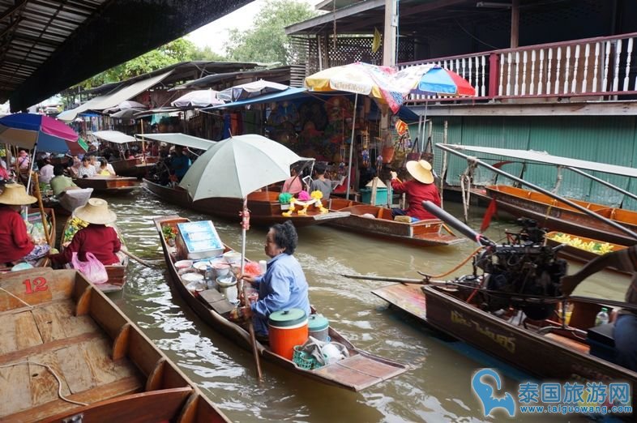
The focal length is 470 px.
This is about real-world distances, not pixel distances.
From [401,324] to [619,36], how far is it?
24.3 ft

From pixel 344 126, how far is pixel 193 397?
35.6 ft

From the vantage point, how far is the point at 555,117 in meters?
10.8

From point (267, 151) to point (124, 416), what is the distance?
12.4ft

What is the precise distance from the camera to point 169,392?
2760 mm

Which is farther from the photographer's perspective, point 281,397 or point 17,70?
point 17,70

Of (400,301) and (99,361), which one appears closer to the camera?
(99,361)

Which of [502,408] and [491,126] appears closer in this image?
[502,408]

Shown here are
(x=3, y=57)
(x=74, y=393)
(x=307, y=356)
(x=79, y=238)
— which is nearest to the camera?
(x=74, y=393)

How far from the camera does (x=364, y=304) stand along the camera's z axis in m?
6.57

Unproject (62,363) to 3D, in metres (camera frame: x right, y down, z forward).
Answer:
(-1.96, 1.16, 3.63)

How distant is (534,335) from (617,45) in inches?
303

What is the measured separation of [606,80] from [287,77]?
32.2 feet

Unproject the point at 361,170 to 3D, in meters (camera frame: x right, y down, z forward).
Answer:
(1.19, -1.12, 13.00)

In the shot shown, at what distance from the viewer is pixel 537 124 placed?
11.2m

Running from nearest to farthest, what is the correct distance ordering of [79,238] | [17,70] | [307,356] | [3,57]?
[307,356] < [79,238] < [3,57] < [17,70]

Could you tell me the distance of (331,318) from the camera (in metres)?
6.20

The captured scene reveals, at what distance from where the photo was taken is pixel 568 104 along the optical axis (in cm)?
1013

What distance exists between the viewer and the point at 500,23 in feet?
45.5

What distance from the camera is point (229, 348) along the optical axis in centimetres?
532

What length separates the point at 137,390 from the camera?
3332 millimetres

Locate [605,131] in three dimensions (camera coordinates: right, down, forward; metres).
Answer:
(6.02, -1.67, 9.95)

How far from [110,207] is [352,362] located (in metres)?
11.6
